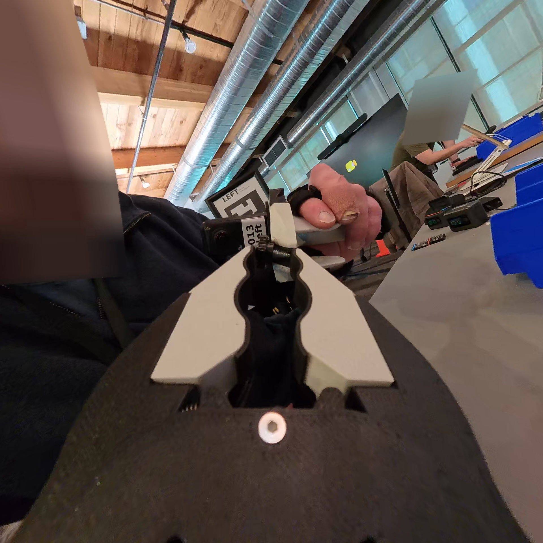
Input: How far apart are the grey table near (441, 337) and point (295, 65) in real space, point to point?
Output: Around 373.4 cm
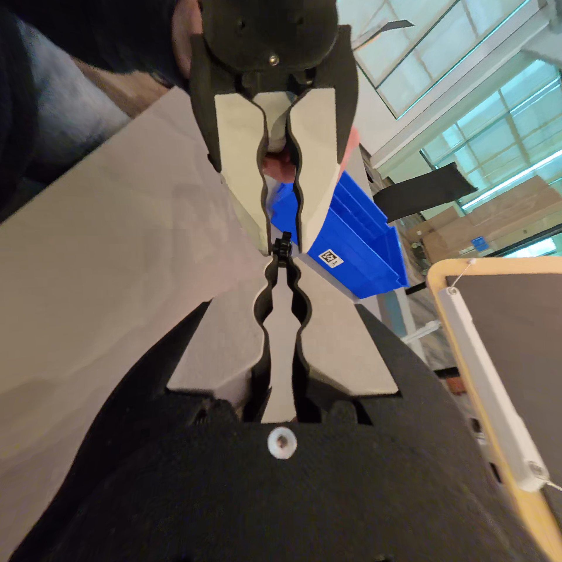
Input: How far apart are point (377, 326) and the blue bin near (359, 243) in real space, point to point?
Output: Around 34.7 cm
